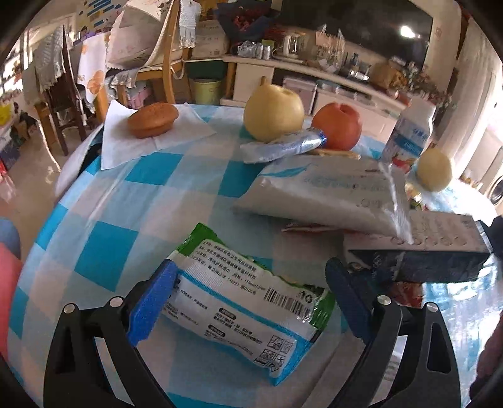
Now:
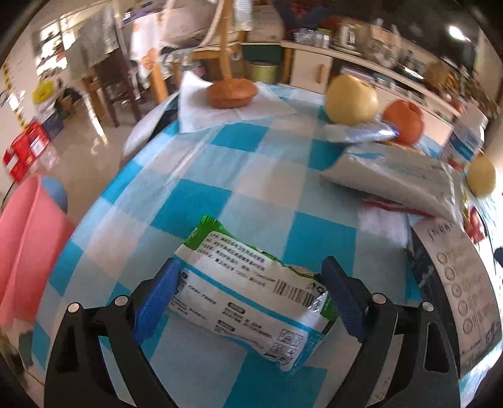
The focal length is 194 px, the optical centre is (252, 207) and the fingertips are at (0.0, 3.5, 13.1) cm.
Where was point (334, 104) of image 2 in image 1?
[253, 119]
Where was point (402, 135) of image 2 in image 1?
[336, 141]
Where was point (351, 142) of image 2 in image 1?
[266, 161]
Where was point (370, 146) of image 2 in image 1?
[292, 160]
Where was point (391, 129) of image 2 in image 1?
[318, 137]
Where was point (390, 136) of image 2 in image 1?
[315, 145]
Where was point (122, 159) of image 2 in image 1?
[56, 199]
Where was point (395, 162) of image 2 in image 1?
[319, 175]
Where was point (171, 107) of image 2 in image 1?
[96, 141]
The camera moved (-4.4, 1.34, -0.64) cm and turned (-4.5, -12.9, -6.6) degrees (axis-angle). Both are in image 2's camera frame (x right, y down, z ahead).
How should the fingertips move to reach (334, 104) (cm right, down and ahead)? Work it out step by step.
Same point in image 1: (253, 119)
Lens distortion: too large to triangulate
Estimated depth ≈ 20.9 cm
Right of the camera ≈ 10.6 cm
Down from the camera ≈ -13.4 cm
From the fingertips = (right, down, depth) - fingertips = (10.6, -13.4, 20.9) - (0.0, 3.5, 13.1) = (10.6, -16.9, 7.8) cm
Would closing now pinch that exact spot? no
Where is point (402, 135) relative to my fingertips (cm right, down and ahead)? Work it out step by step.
Same point in image 1: (336, 141)
Lens distortion: too large to triangulate
Estimated depth ≈ 20.2 cm
Right of the camera ≈ 21.5 cm
Down from the camera ≈ -10.4 cm
From the fingertips = (right, down, depth) - fingertips = (21.5, -10.4, 20.2) - (0.0, 3.5, 13.1) = (21.5, -13.9, 7.1) cm
Would closing now pinch that exact spot? no
